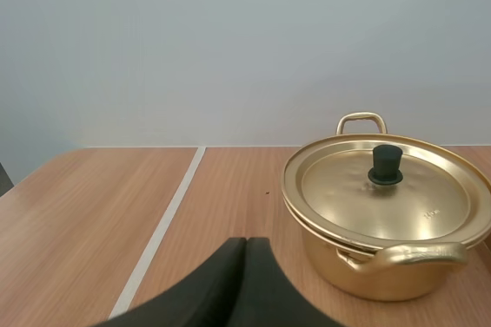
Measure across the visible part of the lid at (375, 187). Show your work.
Actual size ≈ 16.9 cm
Opposite edges: (300, 149), (479, 240)
Apparent size = √((479 − 300)² + (240 − 149)²) = 201 px
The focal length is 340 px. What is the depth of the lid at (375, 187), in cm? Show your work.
Depth = focal length × actual size / apparent size = 340 × 16.9 / 201 = 28.6 cm
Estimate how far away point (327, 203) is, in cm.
25.9
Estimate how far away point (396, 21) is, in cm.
40.2
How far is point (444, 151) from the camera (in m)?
0.32
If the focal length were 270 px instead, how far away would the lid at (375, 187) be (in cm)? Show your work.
Depth = focal length × actual size / apparent size = 270 × 16.9 / 201 = 22.7 cm
